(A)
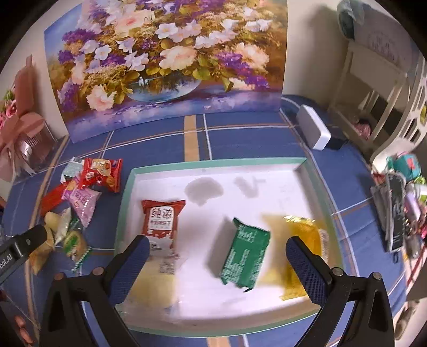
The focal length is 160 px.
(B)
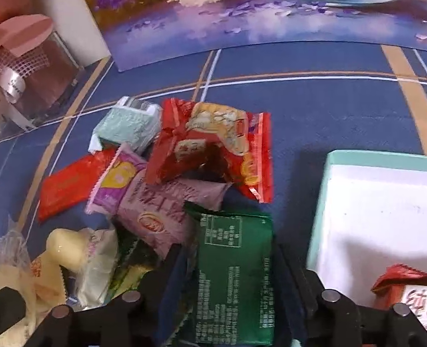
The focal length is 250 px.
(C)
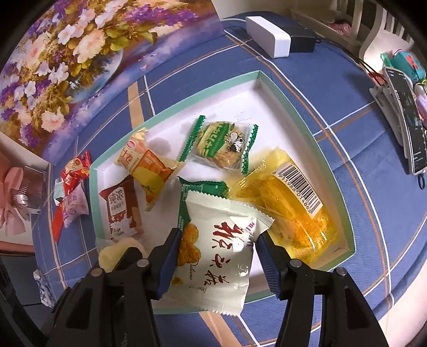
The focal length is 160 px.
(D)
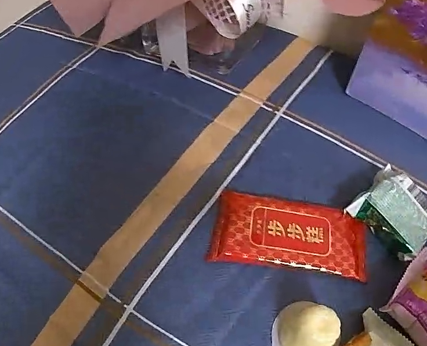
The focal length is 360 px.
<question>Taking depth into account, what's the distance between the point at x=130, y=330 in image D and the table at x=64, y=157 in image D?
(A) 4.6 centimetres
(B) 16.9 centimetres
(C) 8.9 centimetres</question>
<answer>B</answer>
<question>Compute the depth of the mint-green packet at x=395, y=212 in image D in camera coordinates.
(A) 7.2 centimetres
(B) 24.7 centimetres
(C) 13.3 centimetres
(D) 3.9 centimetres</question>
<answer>B</answer>
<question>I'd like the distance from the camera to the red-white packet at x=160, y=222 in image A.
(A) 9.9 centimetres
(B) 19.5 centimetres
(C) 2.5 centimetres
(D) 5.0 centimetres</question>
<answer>B</answer>
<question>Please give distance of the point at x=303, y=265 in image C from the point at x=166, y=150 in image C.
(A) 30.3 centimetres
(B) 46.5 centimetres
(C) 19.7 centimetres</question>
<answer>C</answer>
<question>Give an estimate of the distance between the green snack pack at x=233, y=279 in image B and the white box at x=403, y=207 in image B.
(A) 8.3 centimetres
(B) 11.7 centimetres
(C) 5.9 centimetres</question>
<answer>B</answer>
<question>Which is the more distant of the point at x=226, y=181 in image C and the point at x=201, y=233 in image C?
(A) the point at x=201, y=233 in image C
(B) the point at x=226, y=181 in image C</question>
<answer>B</answer>
